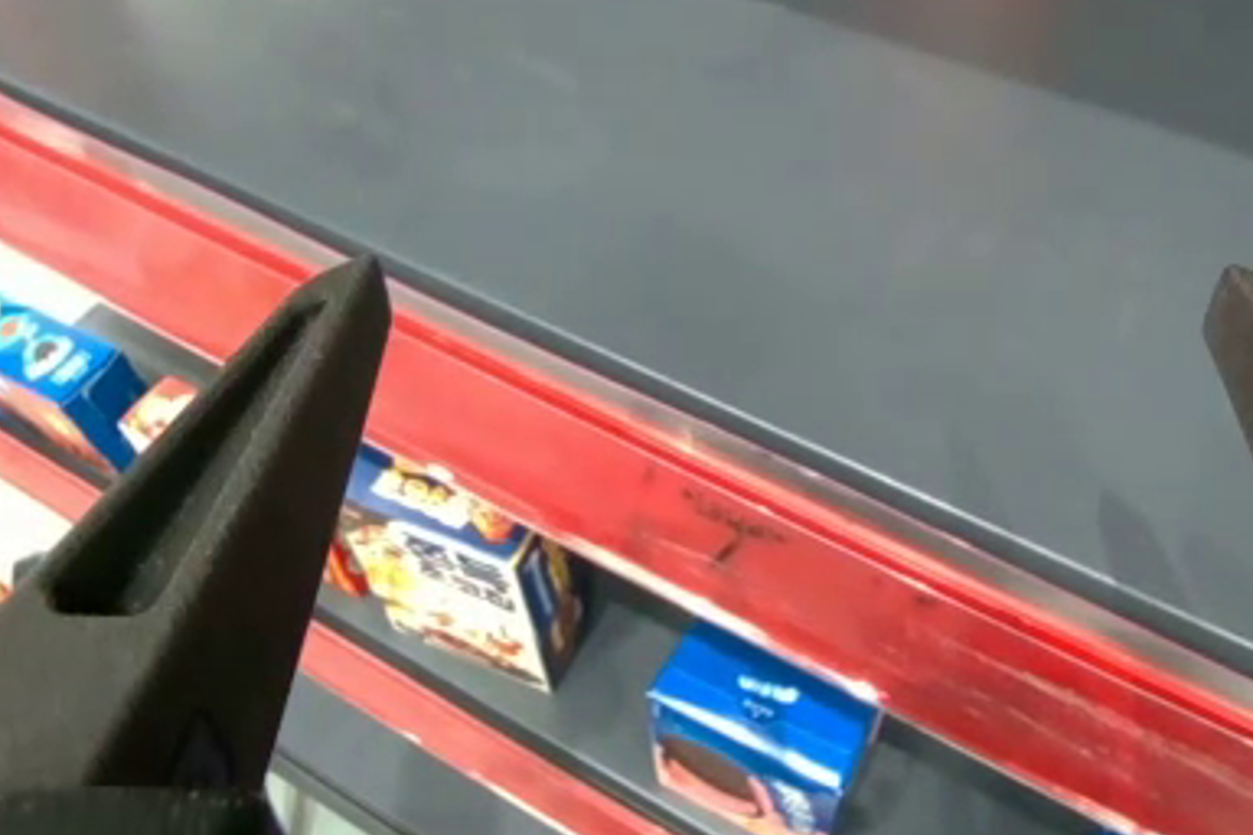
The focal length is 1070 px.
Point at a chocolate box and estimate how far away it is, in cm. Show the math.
Location: (768, 735)
Opposite edges: (651, 689), (849, 788)
Apparent size = √((849 - 651)² + (788 - 689)²) = 221 px
Real size ≈ 10.0 cm
Distance = focal length × real size / apparent size = 1070 × 10.0 / 221 = 48.4 cm
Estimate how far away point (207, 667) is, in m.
0.08
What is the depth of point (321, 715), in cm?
86.8
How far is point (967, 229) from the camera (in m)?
0.30
